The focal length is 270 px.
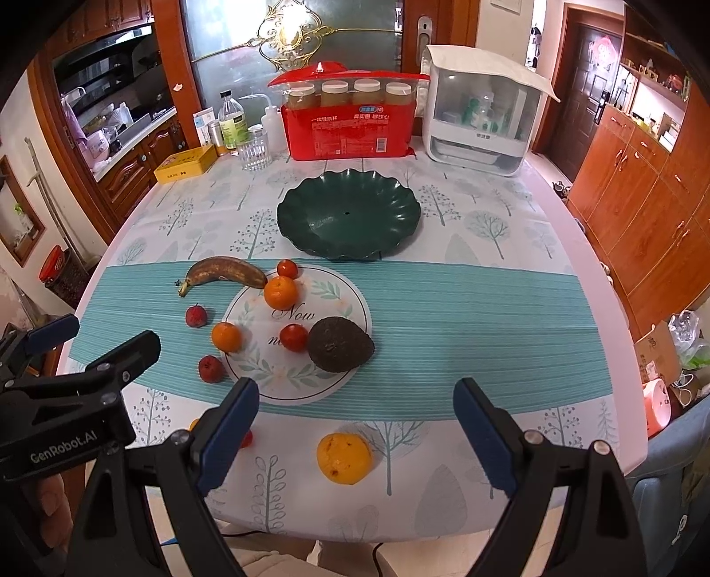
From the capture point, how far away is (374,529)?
0.698 feet

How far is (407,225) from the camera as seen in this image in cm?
41.5

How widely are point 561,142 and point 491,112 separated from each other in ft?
9.498

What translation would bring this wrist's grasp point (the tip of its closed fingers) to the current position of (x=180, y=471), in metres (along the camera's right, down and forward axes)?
(-0.053, 0.012, -0.073)

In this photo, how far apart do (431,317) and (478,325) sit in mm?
67

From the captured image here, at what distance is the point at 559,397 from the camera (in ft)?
0.909

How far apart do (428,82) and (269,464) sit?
724 millimetres

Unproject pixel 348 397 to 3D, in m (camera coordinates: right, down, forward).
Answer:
(-0.009, 0.104, 0.296)

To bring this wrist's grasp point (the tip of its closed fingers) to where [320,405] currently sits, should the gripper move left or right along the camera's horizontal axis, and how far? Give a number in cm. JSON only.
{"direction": "left", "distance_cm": 4.1}

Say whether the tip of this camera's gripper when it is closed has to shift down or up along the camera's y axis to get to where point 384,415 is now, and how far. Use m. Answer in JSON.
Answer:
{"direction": "down", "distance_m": 0.086}

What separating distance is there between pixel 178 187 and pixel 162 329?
45.7cm

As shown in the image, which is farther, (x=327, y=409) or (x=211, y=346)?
(x=211, y=346)

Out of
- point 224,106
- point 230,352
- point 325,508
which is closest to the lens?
point 325,508

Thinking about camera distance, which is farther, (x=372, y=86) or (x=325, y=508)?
(x=372, y=86)

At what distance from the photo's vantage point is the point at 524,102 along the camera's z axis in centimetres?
37.9

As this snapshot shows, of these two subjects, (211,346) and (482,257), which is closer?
(211,346)

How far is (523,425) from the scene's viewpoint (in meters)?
0.263

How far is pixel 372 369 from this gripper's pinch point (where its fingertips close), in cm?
18.9

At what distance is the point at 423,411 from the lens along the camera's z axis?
0.932ft

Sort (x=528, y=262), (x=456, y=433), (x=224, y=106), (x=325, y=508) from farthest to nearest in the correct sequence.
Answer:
(x=224, y=106) → (x=528, y=262) → (x=456, y=433) → (x=325, y=508)

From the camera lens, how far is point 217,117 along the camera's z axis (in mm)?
604

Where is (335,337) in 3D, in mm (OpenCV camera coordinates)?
(-21, 32, 274)

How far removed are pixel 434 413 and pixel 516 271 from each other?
273mm

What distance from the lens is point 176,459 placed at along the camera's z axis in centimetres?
6.0

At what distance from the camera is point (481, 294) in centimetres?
36.7

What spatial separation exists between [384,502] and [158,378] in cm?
33.5

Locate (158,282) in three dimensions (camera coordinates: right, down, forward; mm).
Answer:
(-354, -40, 390)
